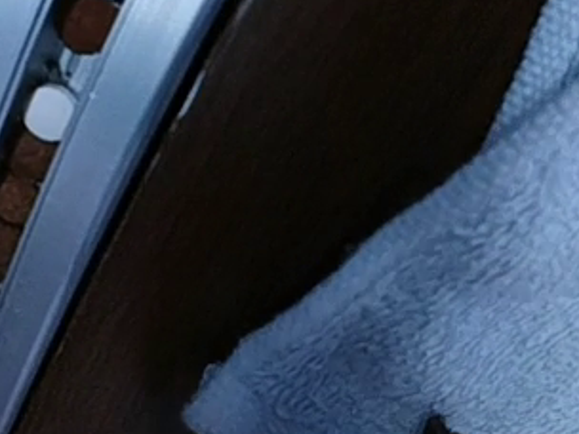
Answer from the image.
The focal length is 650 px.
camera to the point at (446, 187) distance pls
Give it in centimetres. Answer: 8.3 centimetres.
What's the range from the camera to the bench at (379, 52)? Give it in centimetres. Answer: 7.7 centimetres.
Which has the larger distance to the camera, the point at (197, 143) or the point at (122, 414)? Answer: The point at (122, 414).
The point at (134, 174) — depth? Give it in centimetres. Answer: 8.7 centimetres.
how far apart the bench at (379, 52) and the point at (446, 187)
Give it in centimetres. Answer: 2.0 centimetres.
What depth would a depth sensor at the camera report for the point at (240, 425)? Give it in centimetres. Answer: 10.0 centimetres.
